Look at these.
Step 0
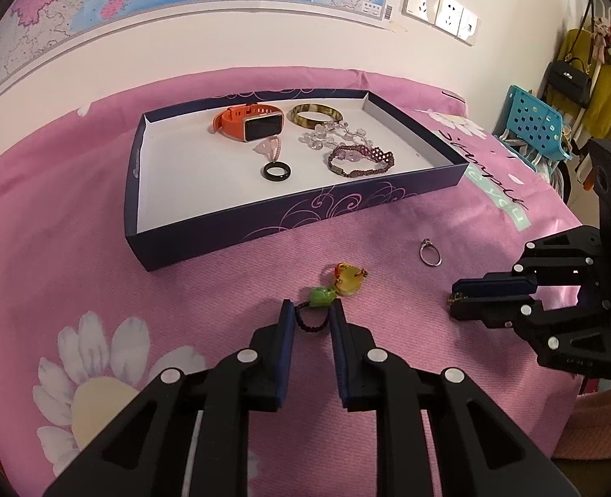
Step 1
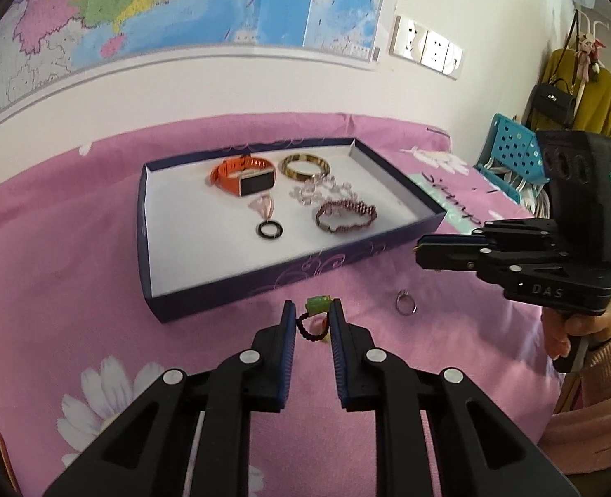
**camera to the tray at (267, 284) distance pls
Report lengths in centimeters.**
17.8

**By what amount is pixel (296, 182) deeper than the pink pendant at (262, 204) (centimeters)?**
4.5

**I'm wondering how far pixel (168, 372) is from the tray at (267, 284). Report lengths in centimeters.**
11.4

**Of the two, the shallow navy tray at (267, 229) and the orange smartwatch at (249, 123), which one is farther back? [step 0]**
orange smartwatch

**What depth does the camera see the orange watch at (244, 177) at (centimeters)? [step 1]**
24.3

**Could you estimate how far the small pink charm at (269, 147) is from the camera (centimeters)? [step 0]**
21.3

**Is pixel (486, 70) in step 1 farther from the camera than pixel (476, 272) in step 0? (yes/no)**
yes

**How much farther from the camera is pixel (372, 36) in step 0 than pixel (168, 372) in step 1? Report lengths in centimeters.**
24.4

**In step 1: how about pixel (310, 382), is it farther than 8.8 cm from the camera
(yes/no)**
yes

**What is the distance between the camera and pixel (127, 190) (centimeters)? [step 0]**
12.8

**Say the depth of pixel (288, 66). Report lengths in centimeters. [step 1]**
31.2

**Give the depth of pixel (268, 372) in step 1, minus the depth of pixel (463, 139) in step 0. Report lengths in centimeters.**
-26.3

